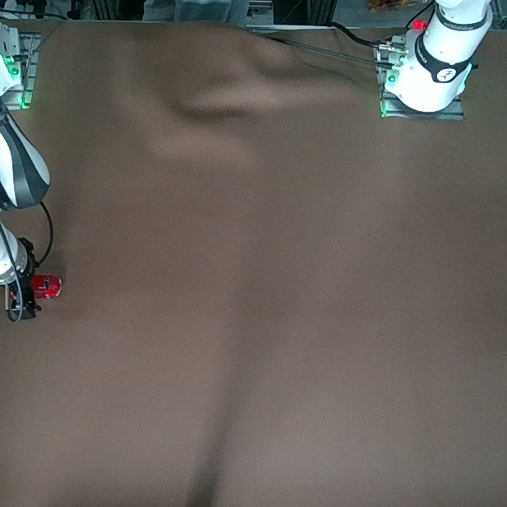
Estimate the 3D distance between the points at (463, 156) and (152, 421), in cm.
89.8
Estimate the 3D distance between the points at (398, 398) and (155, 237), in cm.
58.6
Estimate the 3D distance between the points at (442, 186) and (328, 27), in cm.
49.3
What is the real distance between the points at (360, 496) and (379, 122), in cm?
81.7
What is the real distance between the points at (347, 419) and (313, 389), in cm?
8.4
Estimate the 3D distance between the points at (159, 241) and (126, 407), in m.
0.351
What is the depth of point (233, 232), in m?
1.151
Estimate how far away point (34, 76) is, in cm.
127.8
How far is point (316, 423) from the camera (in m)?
1.024
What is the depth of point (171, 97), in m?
1.237
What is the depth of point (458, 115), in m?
1.240
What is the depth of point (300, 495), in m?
0.981
